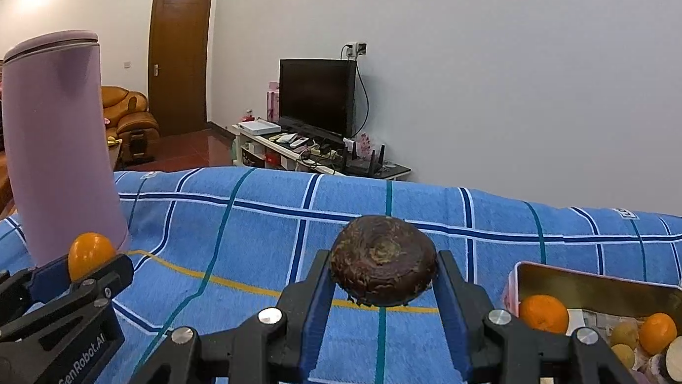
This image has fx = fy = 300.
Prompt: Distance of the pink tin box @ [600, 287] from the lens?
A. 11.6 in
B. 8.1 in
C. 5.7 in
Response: B.

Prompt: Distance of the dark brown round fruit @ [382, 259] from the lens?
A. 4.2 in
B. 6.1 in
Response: A.

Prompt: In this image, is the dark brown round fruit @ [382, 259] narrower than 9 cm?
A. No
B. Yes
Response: B.

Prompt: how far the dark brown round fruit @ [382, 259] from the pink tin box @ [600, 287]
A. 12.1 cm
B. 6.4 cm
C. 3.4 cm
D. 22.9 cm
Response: D.

